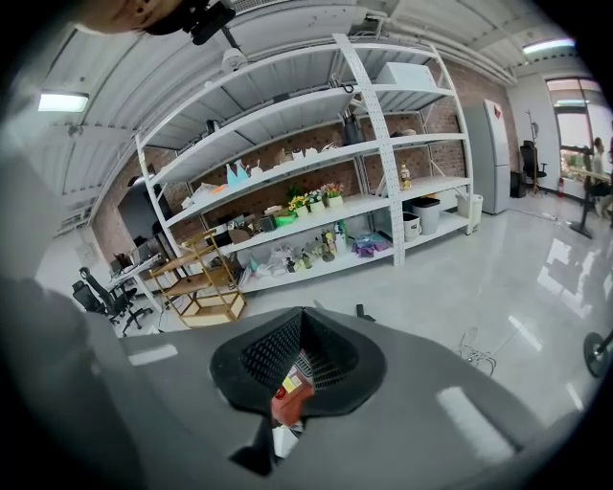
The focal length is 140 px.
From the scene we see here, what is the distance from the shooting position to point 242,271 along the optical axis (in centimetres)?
136.4

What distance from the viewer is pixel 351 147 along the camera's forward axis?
31.60 inches

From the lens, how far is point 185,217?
1022mm

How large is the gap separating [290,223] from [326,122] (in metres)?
1.081

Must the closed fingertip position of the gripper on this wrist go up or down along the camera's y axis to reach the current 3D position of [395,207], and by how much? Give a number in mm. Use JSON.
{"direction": "up", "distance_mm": 322}

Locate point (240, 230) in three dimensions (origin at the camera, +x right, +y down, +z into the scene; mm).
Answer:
(-479, -99, 1017)

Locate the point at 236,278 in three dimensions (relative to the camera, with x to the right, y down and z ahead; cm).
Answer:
(-66.2, 32.8, 128.3)

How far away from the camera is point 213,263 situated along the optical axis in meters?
1.343

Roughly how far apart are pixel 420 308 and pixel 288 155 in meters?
1.432

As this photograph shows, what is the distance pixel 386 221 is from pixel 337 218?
67.7 centimetres

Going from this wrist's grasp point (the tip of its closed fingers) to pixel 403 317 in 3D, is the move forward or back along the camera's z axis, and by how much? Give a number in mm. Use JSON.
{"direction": "forward", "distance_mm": 620}

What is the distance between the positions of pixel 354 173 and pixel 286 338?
5.460 ft

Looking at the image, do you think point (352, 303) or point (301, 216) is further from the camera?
point (301, 216)

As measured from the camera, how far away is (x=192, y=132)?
1057 millimetres

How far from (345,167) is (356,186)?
0.234m

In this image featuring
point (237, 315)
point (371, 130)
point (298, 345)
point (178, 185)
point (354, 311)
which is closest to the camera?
point (298, 345)

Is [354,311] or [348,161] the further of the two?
[348,161]

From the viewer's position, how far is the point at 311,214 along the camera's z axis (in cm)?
117.1

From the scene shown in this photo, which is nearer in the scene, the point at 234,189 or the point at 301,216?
the point at 234,189

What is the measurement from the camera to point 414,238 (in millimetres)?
1061

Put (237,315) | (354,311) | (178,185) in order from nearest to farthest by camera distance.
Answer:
1. (354,311)
2. (237,315)
3. (178,185)

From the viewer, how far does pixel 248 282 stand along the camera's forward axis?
1.276 m

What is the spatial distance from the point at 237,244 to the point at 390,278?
123.8cm

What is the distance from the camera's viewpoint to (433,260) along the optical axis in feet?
3.338

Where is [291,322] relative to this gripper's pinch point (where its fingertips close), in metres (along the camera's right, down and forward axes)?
(-0.003, 0.003, -0.012)

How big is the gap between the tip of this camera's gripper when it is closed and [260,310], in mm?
1243

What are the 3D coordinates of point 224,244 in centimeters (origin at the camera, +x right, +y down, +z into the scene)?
(-78.3, 0.9, 129.5)
